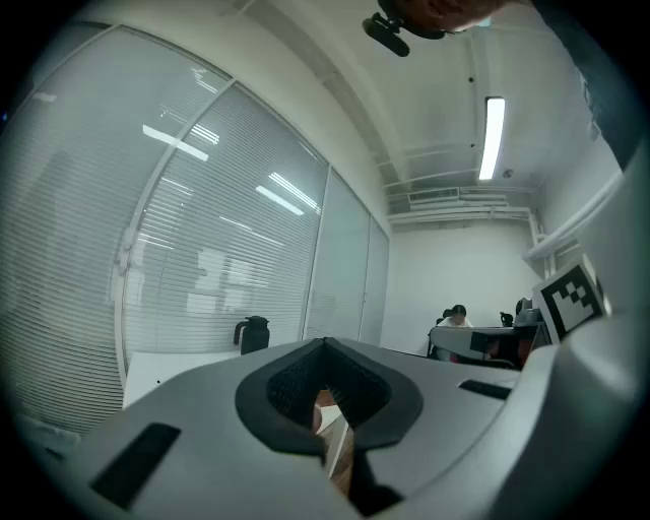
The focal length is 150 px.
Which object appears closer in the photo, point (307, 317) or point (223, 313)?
point (223, 313)

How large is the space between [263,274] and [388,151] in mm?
2585

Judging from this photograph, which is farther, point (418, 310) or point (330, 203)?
point (418, 310)

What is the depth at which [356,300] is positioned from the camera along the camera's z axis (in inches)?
68.37

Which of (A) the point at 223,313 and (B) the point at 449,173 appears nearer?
(A) the point at 223,313

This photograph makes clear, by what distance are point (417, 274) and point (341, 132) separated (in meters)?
2.552

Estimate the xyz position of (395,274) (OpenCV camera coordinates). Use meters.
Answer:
(1.310, 0.266, 2.708)

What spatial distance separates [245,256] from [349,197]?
53.19 inches

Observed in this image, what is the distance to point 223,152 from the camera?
0.633 m

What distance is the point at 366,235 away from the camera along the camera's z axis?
1985 millimetres

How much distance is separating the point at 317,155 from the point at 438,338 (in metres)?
1.533

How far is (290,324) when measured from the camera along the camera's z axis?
1.001m

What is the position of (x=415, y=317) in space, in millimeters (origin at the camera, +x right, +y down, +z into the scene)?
(1561, 983, 2334)

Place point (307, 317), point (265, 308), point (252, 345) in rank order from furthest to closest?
1. point (307, 317)
2. point (265, 308)
3. point (252, 345)

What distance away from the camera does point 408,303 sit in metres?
2.456

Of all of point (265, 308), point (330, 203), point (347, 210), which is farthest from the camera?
point (347, 210)

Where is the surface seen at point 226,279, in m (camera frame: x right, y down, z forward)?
(-0.491, 0.097, 0.687)

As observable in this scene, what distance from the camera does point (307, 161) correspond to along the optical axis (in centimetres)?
114.1

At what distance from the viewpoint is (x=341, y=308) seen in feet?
4.858

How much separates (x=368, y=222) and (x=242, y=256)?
1744 millimetres

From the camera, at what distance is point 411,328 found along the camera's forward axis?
2310 mm

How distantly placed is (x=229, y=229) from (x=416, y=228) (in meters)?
3.151

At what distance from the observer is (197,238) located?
575 mm
